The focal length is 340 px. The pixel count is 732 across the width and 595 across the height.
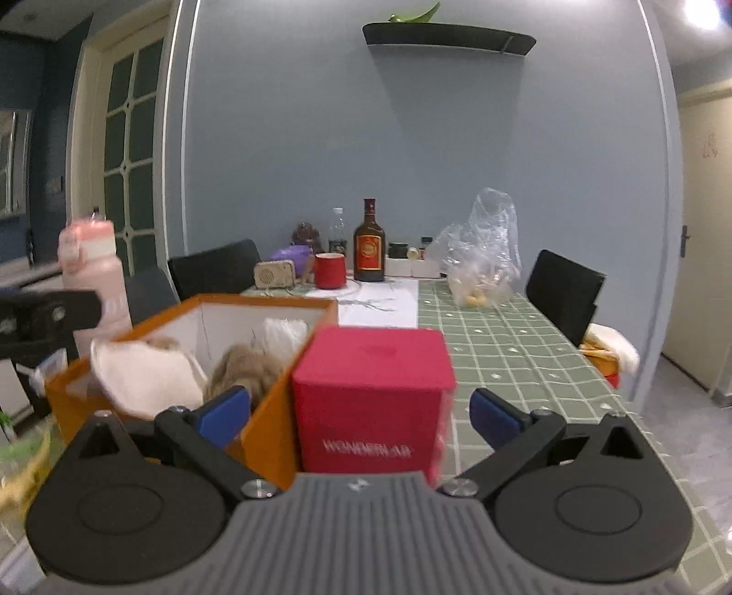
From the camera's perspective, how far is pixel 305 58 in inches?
39.85

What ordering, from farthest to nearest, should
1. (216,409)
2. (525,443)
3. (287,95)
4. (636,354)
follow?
1. (287,95)
2. (636,354)
3. (216,409)
4. (525,443)

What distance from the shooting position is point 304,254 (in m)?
0.990

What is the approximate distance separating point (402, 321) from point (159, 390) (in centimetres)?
52.7

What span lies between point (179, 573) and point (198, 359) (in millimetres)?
485

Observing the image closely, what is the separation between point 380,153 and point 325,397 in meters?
1.050

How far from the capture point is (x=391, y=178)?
1.117 m

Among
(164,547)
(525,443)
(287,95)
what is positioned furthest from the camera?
(287,95)

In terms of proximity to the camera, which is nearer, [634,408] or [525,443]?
[525,443]

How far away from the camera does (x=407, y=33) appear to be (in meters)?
0.867

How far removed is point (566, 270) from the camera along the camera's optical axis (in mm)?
764

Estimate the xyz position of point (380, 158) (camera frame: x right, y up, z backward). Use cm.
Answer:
(6.6, 51.6, -110.0)

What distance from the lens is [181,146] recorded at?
3.809ft

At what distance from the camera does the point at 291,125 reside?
1101 mm

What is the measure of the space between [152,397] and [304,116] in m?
1.143

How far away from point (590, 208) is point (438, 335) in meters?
1.136

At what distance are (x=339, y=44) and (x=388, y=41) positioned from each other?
182 millimetres

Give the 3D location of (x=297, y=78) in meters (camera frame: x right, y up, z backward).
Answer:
(-0.236, 0.847, -1.043)

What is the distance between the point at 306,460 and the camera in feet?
0.852

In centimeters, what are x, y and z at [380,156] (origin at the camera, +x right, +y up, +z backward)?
(6.5, 52.3, -109.9)

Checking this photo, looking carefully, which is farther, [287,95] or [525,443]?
[287,95]

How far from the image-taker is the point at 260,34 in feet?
3.245

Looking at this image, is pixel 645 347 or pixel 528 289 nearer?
pixel 528 289
